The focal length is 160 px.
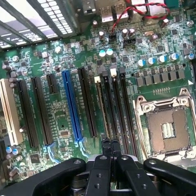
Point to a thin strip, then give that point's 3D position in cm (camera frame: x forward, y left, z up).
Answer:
(103,108), at (20.7, -0.7, -1.3)

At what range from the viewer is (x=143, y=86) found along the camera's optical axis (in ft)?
0.68

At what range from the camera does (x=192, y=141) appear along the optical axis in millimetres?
207

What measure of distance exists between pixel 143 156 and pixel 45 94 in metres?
0.15

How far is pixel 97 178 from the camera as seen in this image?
3.19 inches

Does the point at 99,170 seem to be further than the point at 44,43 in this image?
No

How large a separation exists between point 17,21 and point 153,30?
0.512 ft

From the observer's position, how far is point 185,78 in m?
0.20

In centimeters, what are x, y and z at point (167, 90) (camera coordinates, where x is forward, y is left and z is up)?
(20.5, -8.9, 1.0)

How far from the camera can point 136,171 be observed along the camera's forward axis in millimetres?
89

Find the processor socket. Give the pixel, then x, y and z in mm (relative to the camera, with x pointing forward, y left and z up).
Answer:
[169,128], at (206, -92, -39)

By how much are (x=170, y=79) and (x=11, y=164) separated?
240 mm

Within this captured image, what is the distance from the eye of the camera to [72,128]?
0.668 feet

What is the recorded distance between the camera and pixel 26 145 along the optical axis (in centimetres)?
21.7

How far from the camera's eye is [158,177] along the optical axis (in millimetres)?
96

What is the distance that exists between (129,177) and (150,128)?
134 millimetres

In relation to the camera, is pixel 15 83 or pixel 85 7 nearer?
pixel 85 7

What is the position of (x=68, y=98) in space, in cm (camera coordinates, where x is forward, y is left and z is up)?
(20.1, 3.6, -0.1)
